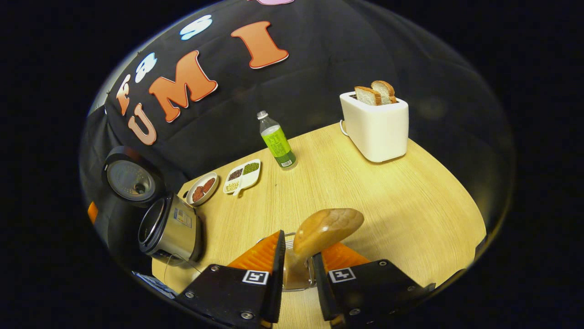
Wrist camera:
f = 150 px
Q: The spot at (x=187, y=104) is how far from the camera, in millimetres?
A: 482
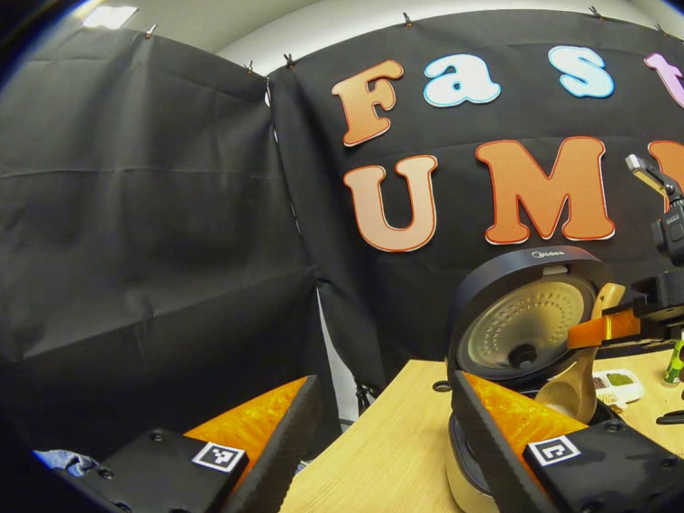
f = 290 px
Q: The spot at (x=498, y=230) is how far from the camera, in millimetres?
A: 679
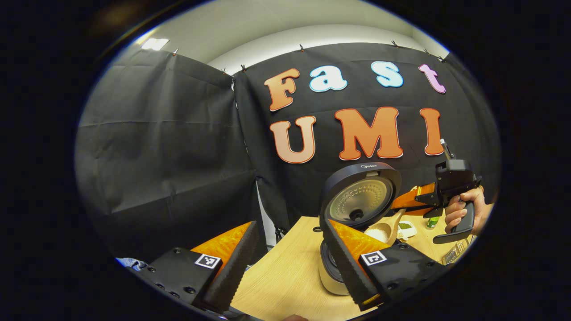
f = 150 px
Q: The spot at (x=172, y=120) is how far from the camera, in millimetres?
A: 520
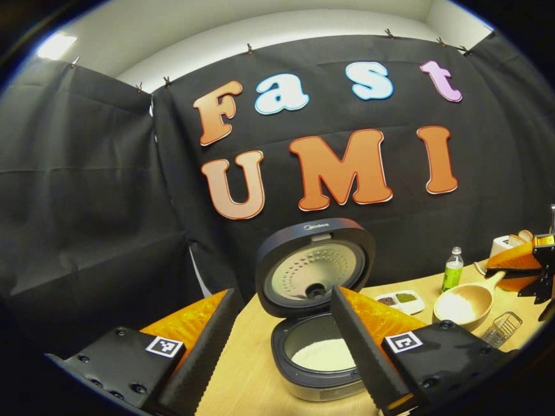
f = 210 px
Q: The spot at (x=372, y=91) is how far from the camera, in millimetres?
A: 648
